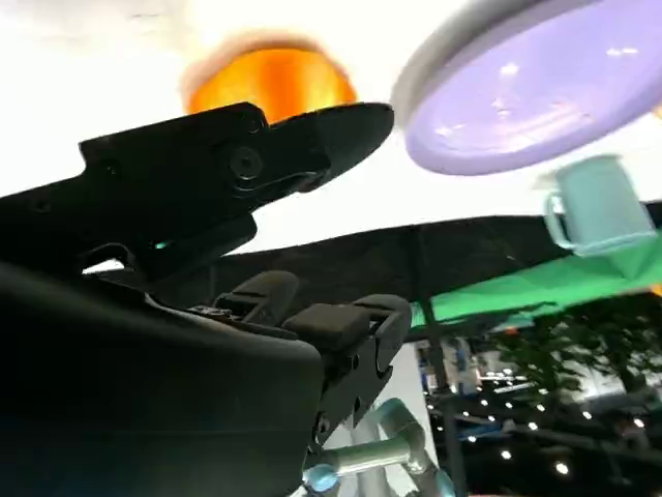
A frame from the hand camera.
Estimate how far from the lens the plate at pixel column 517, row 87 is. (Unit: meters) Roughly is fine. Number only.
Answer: 0.29
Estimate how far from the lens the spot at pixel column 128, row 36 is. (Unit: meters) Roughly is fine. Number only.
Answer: 0.21
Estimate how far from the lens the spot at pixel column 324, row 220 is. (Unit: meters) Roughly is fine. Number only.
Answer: 0.51
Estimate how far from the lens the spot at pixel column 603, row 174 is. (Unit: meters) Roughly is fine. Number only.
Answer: 0.44
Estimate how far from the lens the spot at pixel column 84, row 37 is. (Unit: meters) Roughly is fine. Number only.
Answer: 0.20
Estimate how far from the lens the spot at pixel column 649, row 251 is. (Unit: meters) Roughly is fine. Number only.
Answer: 0.94
